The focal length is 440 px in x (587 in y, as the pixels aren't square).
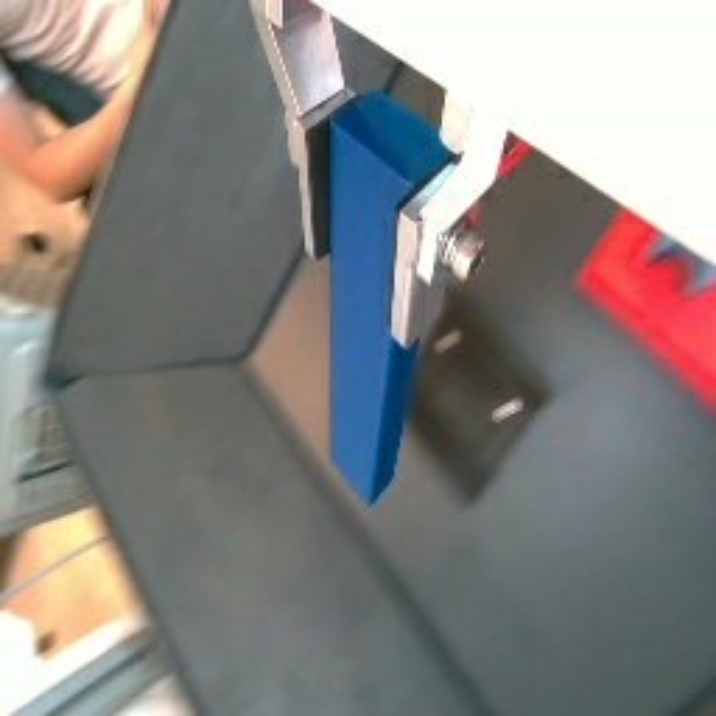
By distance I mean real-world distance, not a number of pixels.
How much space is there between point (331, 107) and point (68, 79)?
3.055 feet

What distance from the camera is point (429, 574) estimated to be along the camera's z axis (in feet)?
1.52

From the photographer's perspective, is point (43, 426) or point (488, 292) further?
point (43, 426)

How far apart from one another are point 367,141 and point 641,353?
35.7 cm

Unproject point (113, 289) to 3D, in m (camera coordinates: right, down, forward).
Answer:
(-0.280, -0.061, 0.513)

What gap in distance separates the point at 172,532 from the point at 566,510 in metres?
0.41

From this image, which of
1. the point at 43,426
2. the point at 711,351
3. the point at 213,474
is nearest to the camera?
the point at 711,351

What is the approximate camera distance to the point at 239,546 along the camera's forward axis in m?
0.48

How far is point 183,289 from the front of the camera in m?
0.53

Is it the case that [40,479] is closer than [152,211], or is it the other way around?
[152,211]

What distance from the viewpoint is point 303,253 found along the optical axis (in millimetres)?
531

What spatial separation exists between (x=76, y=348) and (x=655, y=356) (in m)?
0.62

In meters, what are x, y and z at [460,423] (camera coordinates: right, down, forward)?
(0.111, 0.050, 0.440)

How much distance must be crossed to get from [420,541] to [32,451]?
2.486ft

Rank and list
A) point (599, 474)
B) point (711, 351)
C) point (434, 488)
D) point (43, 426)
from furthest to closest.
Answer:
point (43, 426), point (434, 488), point (599, 474), point (711, 351)

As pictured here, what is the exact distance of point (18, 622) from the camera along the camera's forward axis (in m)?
0.44

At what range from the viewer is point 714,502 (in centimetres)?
35.2

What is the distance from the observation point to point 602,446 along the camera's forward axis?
388 millimetres

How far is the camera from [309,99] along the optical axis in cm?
12.7

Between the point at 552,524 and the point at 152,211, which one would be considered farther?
the point at 152,211

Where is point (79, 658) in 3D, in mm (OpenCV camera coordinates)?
(-280, 234, 448)

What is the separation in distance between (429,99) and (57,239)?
1.94m

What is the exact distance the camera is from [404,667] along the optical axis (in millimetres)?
444
